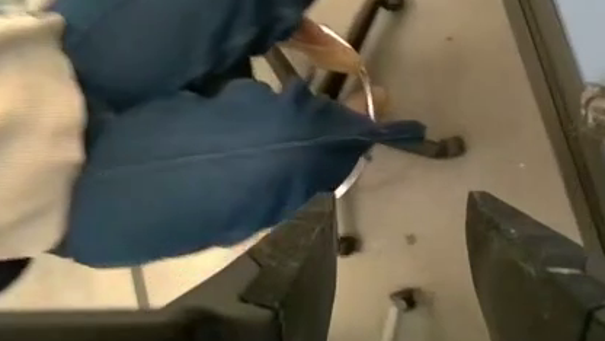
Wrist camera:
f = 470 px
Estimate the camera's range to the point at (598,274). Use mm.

~61 mm

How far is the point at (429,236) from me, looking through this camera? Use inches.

~33.8 in

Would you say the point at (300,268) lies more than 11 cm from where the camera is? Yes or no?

no

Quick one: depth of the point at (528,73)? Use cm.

~20.2 cm

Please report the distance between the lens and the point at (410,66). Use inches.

~33.4 in

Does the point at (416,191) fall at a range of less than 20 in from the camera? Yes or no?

no

